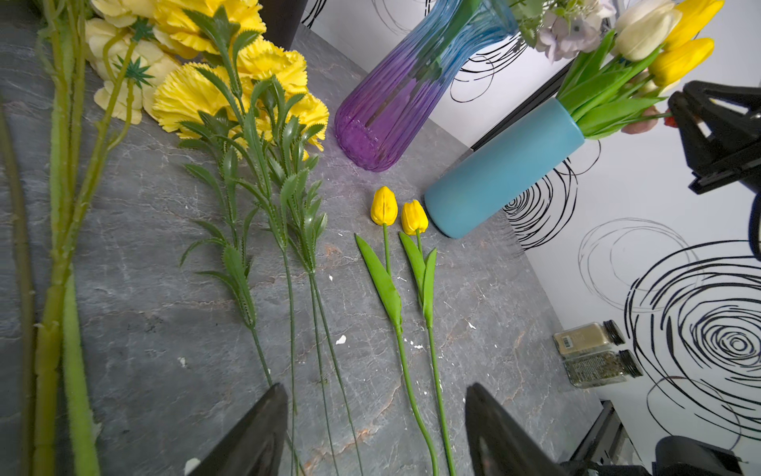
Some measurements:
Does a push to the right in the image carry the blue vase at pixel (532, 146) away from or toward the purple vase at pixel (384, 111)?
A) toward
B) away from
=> B
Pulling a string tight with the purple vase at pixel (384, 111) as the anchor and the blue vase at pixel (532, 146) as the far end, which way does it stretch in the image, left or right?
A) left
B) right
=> B
